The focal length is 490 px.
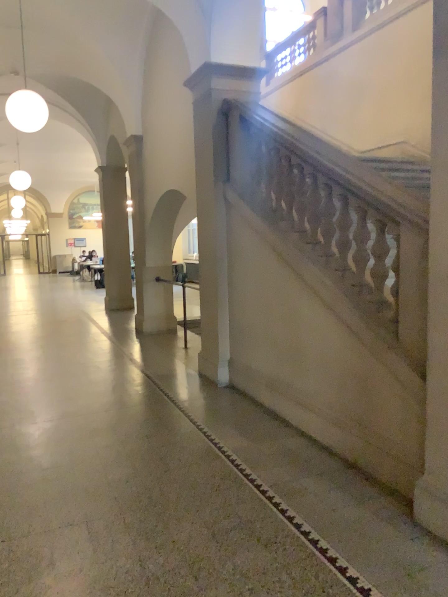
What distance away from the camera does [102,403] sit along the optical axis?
476 cm

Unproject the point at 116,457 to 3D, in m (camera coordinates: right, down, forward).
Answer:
(-0.77, 1.20, 3.58)

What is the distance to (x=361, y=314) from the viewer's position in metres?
3.24

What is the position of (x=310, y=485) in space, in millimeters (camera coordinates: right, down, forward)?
(546, 1209, 3094)

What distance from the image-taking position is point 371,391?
316cm

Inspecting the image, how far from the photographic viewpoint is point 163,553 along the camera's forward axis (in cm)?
247

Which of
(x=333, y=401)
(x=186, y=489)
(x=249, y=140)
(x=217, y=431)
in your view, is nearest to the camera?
(x=186, y=489)

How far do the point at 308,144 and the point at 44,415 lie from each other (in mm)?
3264

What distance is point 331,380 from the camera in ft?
11.7

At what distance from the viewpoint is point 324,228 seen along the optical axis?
376cm

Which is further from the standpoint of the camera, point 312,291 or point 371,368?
point 312,291

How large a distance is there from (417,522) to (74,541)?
1.79 m

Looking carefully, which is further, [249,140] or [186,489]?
[249,140]

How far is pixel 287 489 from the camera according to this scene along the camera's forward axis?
3.05 m

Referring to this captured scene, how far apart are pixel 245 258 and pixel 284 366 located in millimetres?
1189

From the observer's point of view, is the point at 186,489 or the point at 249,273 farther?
the point at 249,273

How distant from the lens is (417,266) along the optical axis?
9.05ft

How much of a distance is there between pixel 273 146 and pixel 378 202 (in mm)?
1546

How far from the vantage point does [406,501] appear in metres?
2.82

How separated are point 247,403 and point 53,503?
2211 mm

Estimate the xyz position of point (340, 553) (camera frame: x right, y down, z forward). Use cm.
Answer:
(58, 128, 243)

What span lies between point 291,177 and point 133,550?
297 cm

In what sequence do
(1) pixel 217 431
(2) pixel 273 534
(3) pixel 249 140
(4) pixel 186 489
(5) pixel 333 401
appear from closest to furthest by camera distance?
(2) pixel 273 534, (4) pixel 186 489, (5) pixel 333 401, (1) pixel 217 431, (3) pixel 249 140
